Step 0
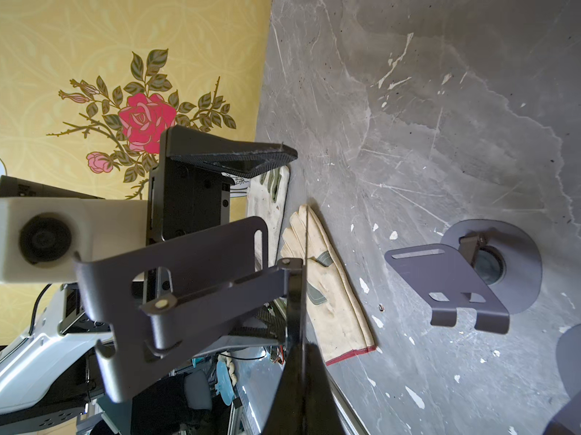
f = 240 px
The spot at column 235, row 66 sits 60.7cm from the camera.
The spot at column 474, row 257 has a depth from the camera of 21.0cm.
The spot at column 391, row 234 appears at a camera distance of 31.1cm.
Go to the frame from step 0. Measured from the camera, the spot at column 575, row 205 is 17.9cm away.
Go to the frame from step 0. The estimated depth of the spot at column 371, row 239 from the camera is 33.9cm.
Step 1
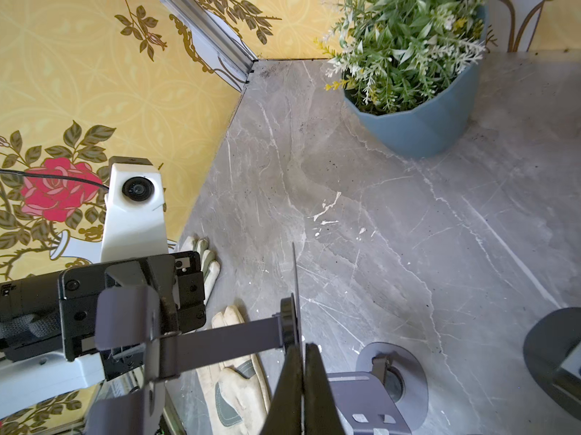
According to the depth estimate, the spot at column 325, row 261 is 37.4cm from the camera.
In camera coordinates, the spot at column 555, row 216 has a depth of 23.6cm.
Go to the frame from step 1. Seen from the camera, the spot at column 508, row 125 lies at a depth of 27.8cm.
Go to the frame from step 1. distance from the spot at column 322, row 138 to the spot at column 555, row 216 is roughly 31.8cm
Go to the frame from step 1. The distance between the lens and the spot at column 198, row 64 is 59.4cm.
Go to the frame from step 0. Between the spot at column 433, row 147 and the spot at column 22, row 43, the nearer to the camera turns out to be the spot at column 433, row 147.
